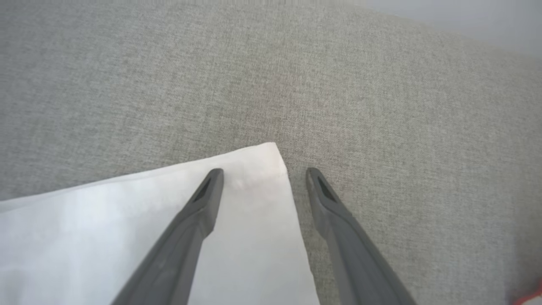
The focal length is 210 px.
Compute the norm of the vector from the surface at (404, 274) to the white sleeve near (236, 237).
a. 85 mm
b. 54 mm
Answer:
a
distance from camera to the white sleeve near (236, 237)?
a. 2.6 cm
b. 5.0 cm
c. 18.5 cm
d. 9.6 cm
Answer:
d
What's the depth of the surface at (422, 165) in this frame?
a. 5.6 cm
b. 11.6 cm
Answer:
b
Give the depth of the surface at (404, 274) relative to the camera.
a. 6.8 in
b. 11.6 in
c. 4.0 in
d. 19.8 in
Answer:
c
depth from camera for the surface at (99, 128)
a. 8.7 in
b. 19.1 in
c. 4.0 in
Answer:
c
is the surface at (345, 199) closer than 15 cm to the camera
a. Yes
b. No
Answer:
a
